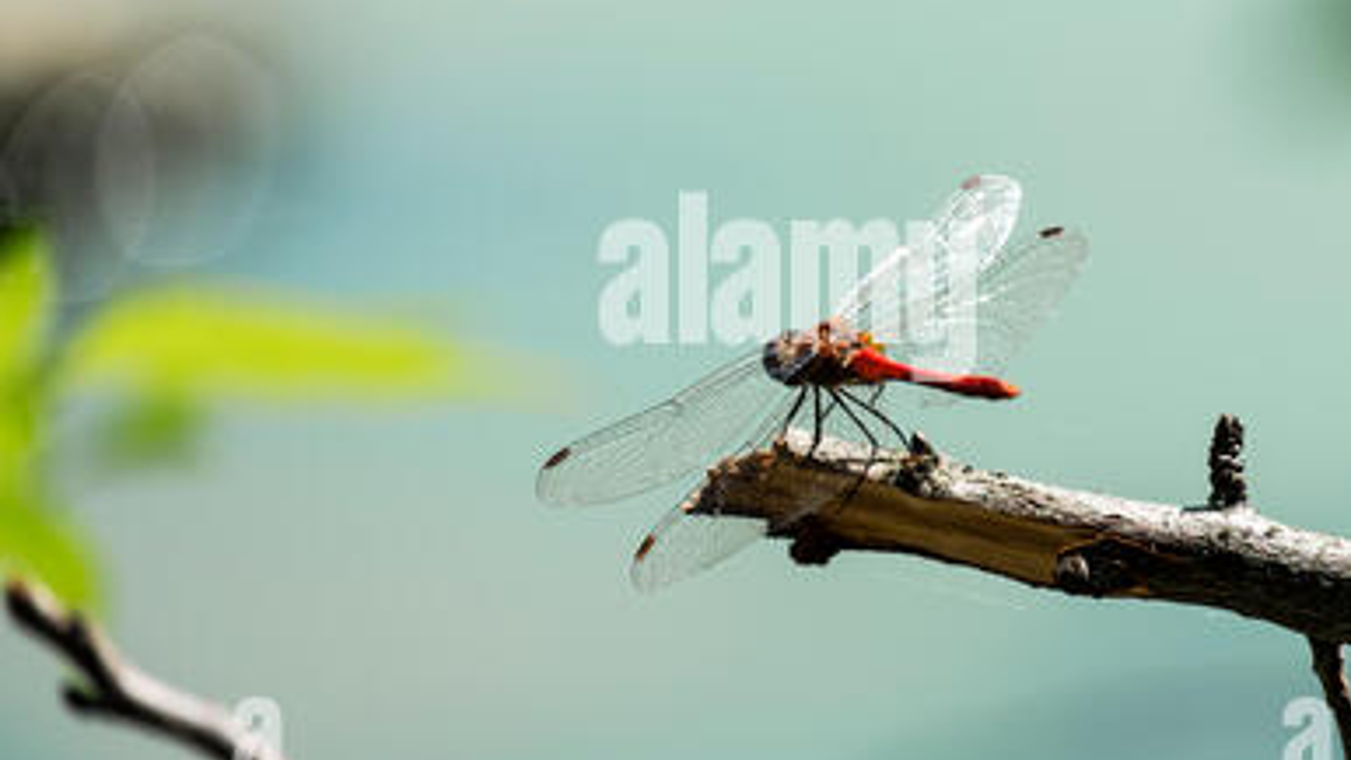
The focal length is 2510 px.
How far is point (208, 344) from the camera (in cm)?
27.9
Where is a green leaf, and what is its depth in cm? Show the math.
Position in the image: (257, 351)
Edges: (75, 341), (477, 365)
Size in the image = √((477 - 75)² + (365 - 341)²) = 403 px
Actual size ≈ 4.5 cm
Depth = focal length × actual size / size in the image = 2510 × 4.5 / 403 = 28.0 cm
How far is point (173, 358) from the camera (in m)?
0.280
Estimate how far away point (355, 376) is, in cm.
28.0
